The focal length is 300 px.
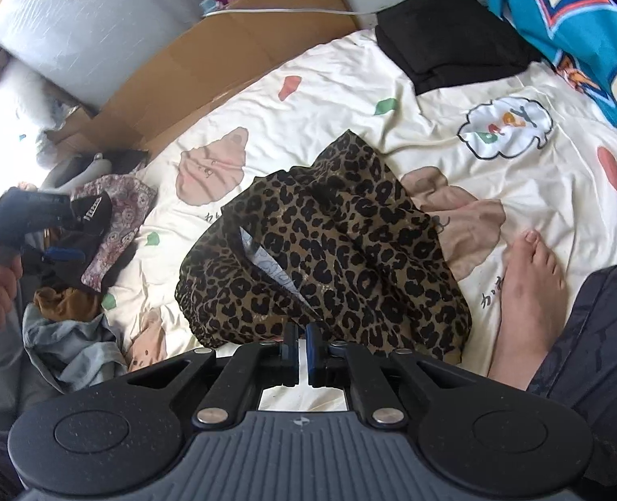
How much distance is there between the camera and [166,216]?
0.614 metres

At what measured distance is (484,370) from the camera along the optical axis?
0.280m

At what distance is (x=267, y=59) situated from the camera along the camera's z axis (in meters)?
0.633

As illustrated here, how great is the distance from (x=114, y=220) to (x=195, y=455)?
2.456ft

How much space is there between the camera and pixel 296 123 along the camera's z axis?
52.6 centimetres

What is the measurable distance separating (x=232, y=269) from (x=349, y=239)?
0.571 ft

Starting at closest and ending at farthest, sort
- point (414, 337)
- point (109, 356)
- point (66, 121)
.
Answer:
point (414, 337), point (109, 356), point (66, 121)

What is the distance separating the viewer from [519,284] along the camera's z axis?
10.56 inches

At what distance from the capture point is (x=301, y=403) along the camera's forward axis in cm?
36.0

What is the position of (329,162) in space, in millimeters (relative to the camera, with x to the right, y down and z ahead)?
(31, -127, 423)

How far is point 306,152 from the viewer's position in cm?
49.0

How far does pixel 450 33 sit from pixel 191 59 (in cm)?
59.9

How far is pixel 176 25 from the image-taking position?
55.1 centimetres

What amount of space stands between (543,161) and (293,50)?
1.956 ft

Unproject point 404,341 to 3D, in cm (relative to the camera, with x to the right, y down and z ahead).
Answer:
(10.2, 9.6, 29.8)

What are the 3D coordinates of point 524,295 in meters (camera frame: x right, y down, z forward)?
(0.231, 0.046, 0.258)

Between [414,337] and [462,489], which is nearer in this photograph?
[462,489]

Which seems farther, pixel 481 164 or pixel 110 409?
pixel 481 164

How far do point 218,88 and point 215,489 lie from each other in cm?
86.0

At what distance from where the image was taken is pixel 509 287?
0.279 m

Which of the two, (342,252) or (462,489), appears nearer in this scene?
(462,489)

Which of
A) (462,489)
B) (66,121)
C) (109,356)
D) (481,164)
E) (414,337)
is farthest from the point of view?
(66,121)

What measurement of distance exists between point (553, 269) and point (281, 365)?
345 mm
